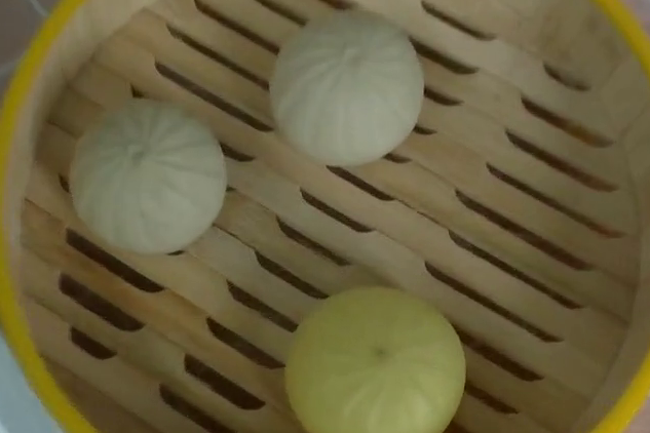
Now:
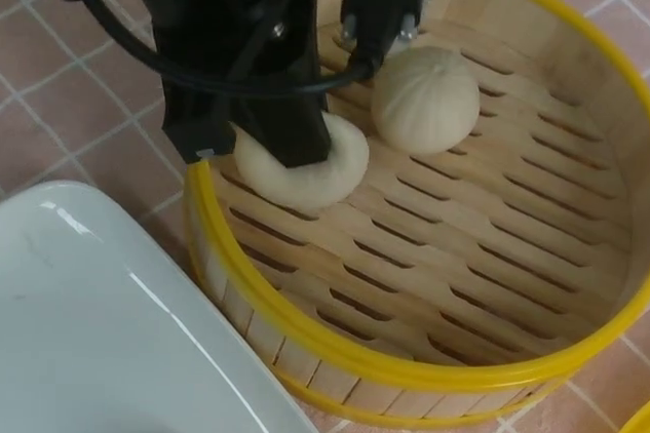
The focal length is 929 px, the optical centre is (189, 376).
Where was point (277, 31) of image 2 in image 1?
moved
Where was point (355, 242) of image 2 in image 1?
[230, 288]
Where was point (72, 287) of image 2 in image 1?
out of view
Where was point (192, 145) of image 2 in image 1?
moved
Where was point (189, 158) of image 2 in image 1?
moved
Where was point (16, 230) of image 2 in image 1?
out of view
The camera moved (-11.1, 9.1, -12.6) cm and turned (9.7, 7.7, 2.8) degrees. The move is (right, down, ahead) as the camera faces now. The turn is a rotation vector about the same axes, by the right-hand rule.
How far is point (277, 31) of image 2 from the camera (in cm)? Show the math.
Match in image 1: it moved, so can't triangulate
Depth by eye ≈ 33.8 cm
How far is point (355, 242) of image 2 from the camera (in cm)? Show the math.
Match in image 1: (230, 288)
Lens distortion: small
With the camera's turn undone = (230, 288) rotated by (-9.7, -7.7, -2.8) degrees = (104, 447)
Parallax in x = 104 - 355 = -251 px
Pixels from centre = 104 - 189 = -85 px
Depth = (focal length * move right - pixels from centre * move ahead) / parallax = (929 * (-11.1) - (-85) * (-12.6)) / (-251) = (-10311.9 - 1071) / (-251) = -11382.9 / (-251) = 45.4 cm
